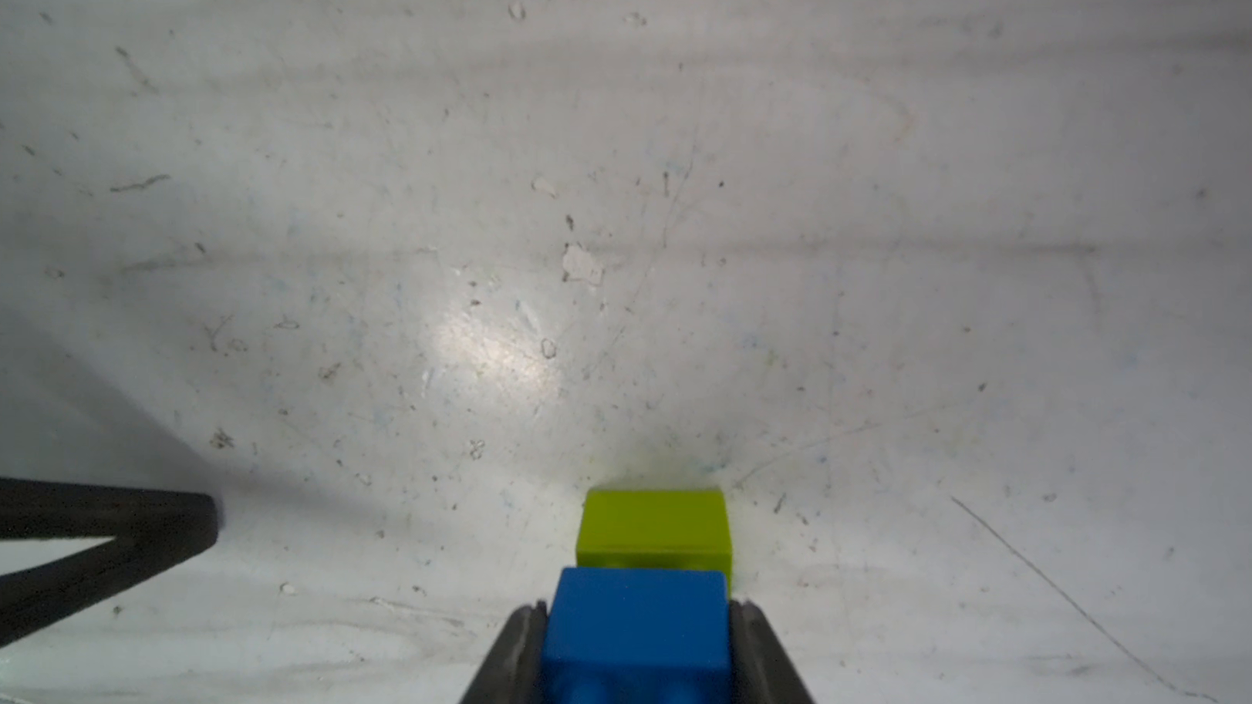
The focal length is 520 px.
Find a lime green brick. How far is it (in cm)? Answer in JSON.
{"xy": [656, 526], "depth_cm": 10.8}
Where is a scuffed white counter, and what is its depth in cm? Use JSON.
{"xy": [477, 160], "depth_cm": 9.9}
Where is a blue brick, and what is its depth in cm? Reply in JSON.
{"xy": [636, 639], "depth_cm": 8.5}
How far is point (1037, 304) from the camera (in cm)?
10.2
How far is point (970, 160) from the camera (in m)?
0.095
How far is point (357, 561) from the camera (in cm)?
13.1
